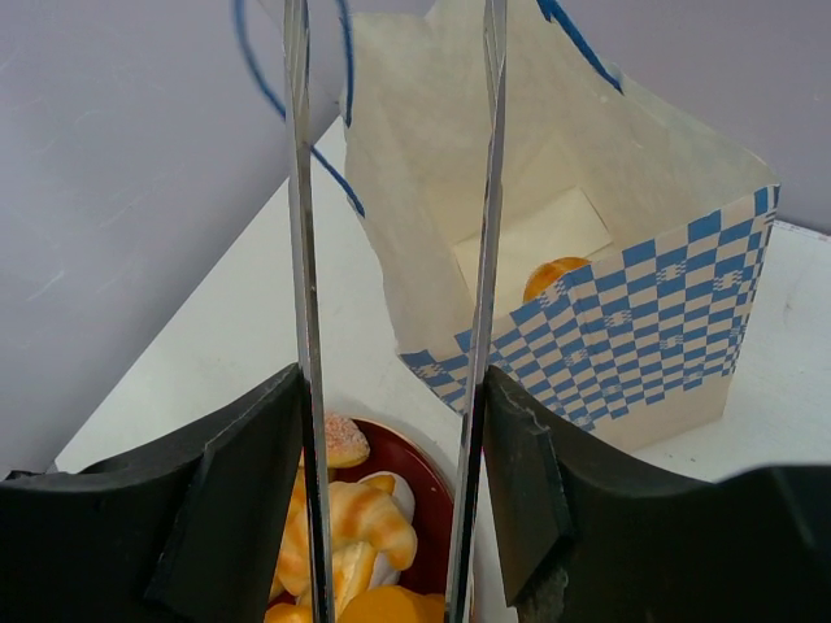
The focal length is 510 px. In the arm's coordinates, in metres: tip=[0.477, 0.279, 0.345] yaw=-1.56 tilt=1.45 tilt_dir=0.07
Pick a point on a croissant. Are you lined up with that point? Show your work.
Croissant: at (365, 513)
Going straight down, the gripper lands at: (577, 536)
Error right in the image ≈ -0.147 m
Error up in the image ≈ 0.014 m
Image right, in the arm's axes = (cos(yaw), sin(yaw)) = (cos(-1.56), sin(-1.56)) = (0.011, -1.000)
Image up, in the arm's axes = (-sin(yaw), cos(yaw)) = (1.000, 0.011)
Move = error right × image right + error up × image up = -0.147 × (0.011, -1.000) + 0.014 × (1.000, 0.011) = (0.012, 0.147) m
New position = tip + move = (0.477, 0.279) + (0.012, 0.147) = (0.489, 0.426) m
Distance to move = √(0.012² + 0.147²) = 0.147 m
Lined up (within 0.02 m)? 0.147 ≥ 0.02, so no
